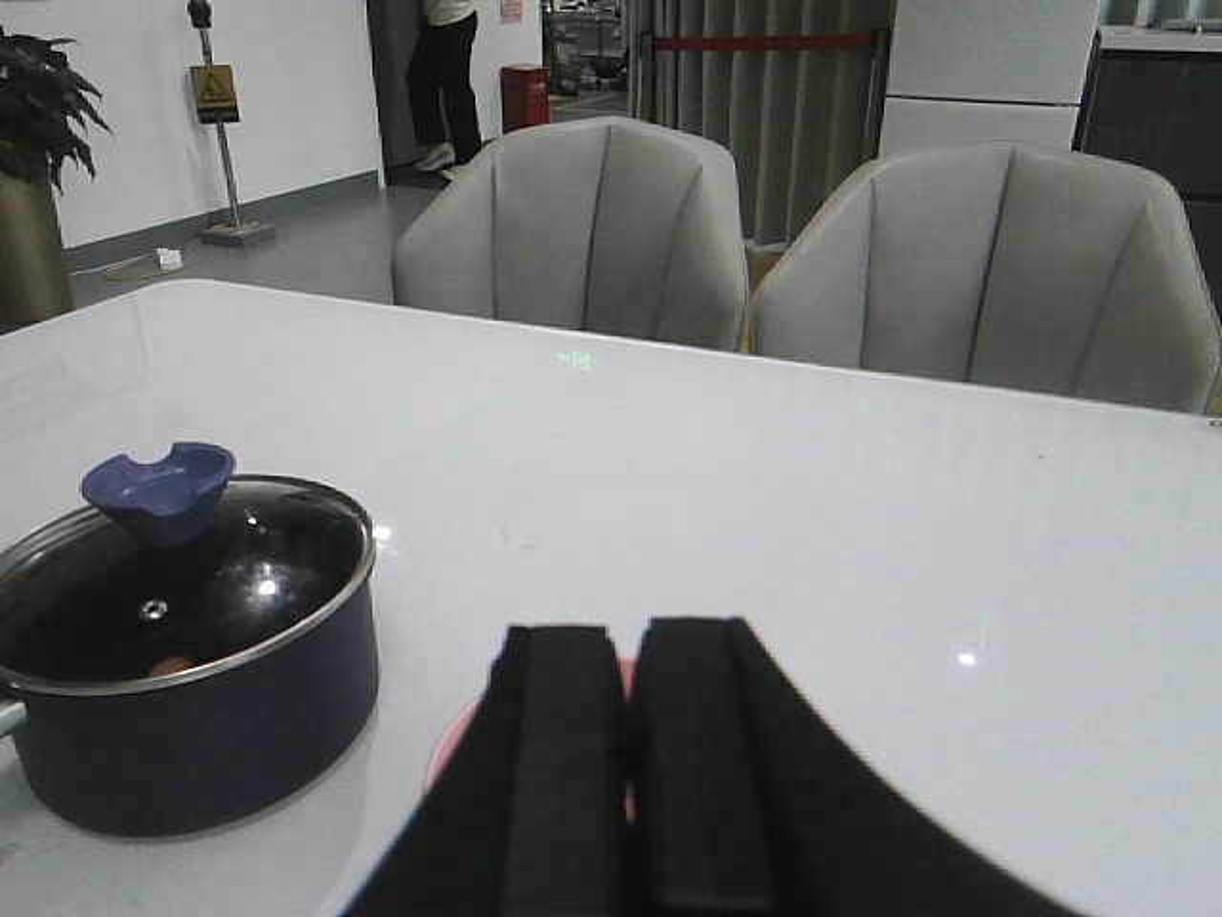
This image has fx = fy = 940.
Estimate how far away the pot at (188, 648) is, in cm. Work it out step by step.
Actual span ≈ 16.6 cm
Opposite edges: (189, 444), (189, 831)
Span in pixels = 831 − 444 = 387 px
Depth = focal length × actual span ÷ span in pixels = 940 × 16.6 ÷ 387 = 40.3 cm
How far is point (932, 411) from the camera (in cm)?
79.9
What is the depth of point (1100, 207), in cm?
101.8
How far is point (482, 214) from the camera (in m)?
1.254
